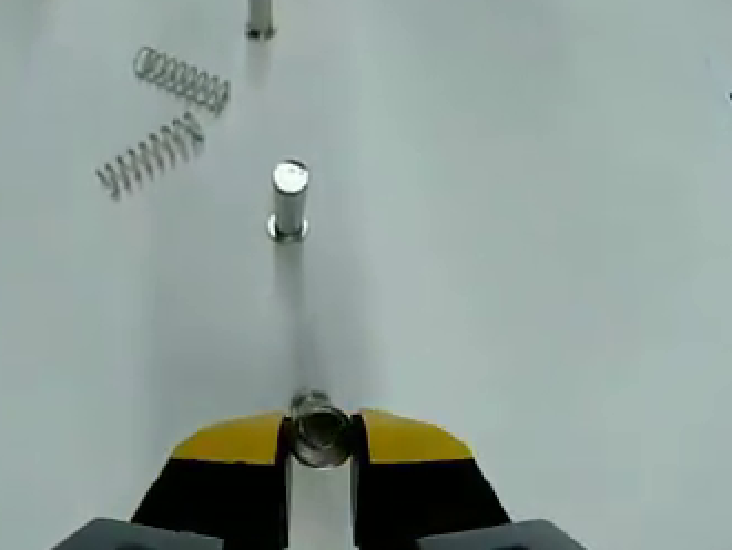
distance from camera to the spot at (608, 464) = 20.4 centimetres
camera depth of the spot at (36, 482) = 15.4 centimetres
depth to the spot at (458, 342) = 20.2 centimetres
depth to the spot at (251, 41) = 21.5 centimetres
distance from the spot at (251, 41) to the spot at (72, 256) = 14.1 centimetres
